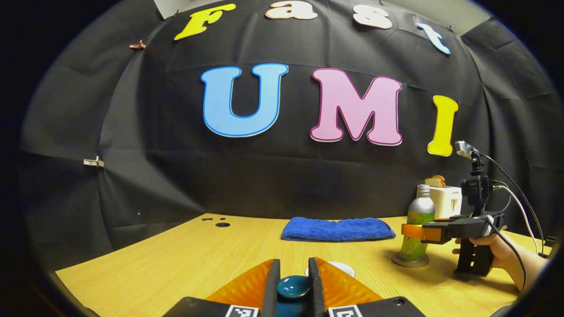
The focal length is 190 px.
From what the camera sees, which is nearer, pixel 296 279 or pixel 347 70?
pixel 296 279

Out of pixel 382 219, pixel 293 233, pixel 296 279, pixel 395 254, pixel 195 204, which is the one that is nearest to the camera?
pixel 296 279

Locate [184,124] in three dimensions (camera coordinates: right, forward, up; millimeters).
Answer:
(-378, 655, 154)

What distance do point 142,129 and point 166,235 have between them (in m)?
0.499

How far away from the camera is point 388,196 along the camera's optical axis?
0.675m

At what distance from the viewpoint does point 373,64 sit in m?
0.639

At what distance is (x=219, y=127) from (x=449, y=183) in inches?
41.25

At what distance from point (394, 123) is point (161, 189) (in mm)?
1003

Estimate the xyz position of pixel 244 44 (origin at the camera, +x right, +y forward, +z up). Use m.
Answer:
(-0.167, 0.640, 0.542)

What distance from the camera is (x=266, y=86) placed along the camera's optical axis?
64.6 centimetres

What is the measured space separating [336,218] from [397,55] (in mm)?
900

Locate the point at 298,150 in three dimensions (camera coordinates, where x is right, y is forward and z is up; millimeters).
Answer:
(58, 680, 33)

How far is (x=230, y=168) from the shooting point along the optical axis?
0.700m

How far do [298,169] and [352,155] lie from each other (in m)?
0.212

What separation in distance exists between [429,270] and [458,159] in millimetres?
722

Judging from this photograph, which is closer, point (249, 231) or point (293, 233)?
point (293, 233)

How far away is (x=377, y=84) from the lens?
641 mm

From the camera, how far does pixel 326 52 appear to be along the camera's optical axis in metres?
0.642

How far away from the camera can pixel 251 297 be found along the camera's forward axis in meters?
0.068

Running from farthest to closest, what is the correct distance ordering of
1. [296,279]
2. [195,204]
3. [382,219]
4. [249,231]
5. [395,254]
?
[195,204] → [382,219] → [249,231] → [395,254] → [296,279]

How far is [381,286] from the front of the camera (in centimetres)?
22.1

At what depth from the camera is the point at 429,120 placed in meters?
0.630
